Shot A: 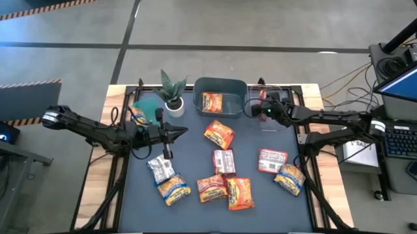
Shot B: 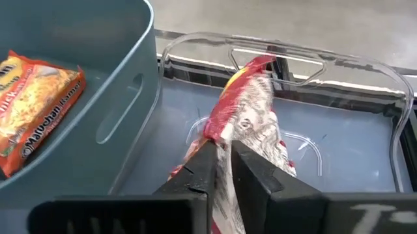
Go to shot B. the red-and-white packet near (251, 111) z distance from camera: 12.5 centimeters
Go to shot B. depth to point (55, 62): 29.7 centimeters
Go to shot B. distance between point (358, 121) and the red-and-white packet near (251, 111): 18.0 centimeters
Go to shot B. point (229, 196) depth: 10.4 centimeters
